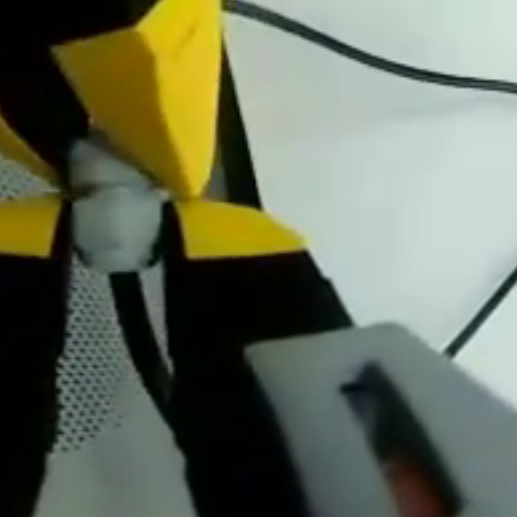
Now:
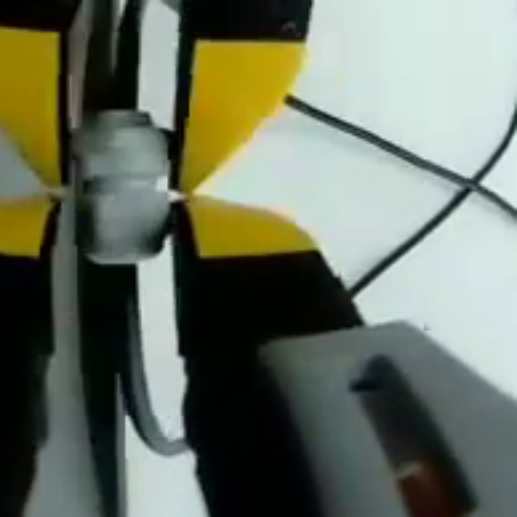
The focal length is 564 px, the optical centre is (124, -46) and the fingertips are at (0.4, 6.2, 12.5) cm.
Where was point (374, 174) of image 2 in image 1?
out of view
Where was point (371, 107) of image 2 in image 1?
[513, 61]
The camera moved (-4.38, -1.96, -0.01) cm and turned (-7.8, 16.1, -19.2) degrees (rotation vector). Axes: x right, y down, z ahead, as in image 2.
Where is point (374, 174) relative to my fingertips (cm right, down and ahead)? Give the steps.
Same point in image 1: out of view, so can't triangulate
Estimated depth ≈ 30.7 cm
Right of the camera ≈ 15.5 cm
Down from the camera ≈ 13.7 cm
From the fingertips = (right, down, depth) − fingertips = (15.5, 13.7, 30.7) − (0.4, 6.2, 12.5) = (15.1, 7.5, 18.2) cm
Between the fingers? no
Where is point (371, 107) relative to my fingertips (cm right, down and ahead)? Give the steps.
Same point in image 1: (513, 61)
Lens distortion: too large to triangulate
Estimated depth ≈ 33.5 cm
Right of the camera ≈ 16.2 cm
Down from the camera ≈ 10.1 cm
From the fingertips = (right, down, depth) − fingertips = (16.2, 10.1, 33.5) − (0.4, 6.2, 12.5) = (15.8, 3.9, 21.0) cm
Between the fingers? no
